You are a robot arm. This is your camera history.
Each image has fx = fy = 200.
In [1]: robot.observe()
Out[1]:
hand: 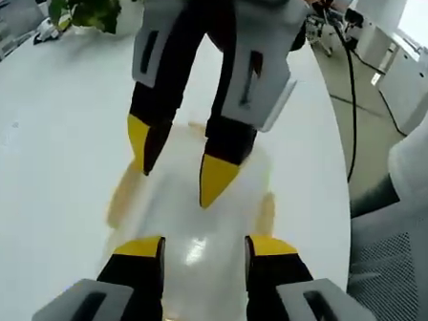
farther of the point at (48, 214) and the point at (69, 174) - The point at (69, 174).
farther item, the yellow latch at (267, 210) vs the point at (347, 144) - The point at (347, 144).
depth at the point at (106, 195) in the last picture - 8.7 inches.
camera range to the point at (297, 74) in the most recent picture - 15.7 inches.
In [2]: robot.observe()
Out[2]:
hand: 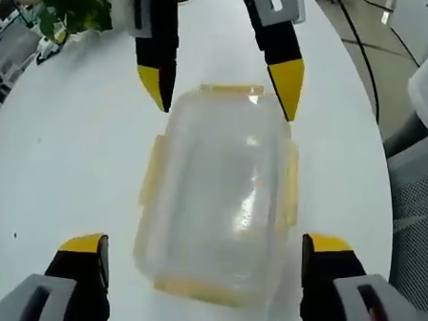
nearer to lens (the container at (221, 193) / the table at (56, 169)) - The container.
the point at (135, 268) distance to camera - 7.7 inches.
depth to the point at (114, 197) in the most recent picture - 9.2 inches.
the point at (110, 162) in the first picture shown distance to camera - 9.7 inches.
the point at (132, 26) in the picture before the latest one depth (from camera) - 16.7 inches.
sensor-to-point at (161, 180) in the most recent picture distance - 9.2 inches.
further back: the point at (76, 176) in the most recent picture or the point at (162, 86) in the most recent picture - The point at (76, 176) in the most recent picture.
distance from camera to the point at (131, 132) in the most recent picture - 10.7 inches.
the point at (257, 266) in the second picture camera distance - 7.1 inches.
